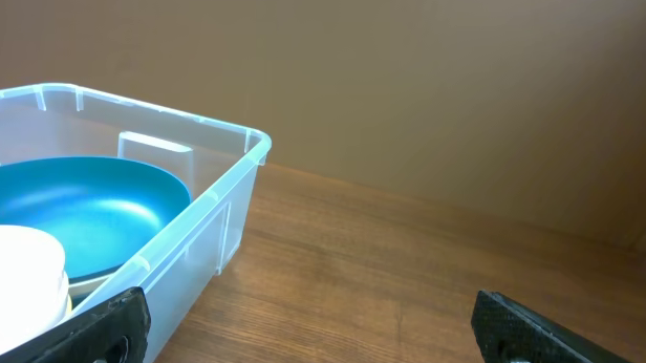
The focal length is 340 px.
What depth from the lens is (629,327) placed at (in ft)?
1.377

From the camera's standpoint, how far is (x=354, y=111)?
580 millimetres

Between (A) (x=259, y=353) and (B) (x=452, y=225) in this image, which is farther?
(B) (x=452, y=225)

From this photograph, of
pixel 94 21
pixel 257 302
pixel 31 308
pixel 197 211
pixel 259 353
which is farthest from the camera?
pixel 94 21

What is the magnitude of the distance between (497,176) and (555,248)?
0.486 ft

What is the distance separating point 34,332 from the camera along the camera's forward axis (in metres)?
0.139

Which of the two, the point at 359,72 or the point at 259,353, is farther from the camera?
the point at 359,72

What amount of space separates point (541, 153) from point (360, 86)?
323mm

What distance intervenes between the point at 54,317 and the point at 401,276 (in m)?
0.351

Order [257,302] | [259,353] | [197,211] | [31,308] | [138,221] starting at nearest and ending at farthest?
1. [31,308]
2. [197,211]
3. [259,353]
4. [257,302]
5. [138,221]

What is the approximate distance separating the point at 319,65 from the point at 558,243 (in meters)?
0.508

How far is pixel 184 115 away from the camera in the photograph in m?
0.385

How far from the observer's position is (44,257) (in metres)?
0.165

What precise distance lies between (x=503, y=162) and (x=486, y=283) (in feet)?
0.783

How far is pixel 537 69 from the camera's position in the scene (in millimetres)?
513

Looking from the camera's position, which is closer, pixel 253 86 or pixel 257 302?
pixel 257 302

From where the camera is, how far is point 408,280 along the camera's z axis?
0.416 m

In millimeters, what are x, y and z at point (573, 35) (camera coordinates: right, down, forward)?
(360, -211, 487)

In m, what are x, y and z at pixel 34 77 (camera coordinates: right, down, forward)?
(-0.551, -0.199, 0.637)

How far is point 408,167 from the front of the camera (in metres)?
0.610

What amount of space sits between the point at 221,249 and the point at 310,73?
1.121 ft

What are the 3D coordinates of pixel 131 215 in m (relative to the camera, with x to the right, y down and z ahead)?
(-0.209, 0.037, 0.367)

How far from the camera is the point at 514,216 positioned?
62.3 centimetres
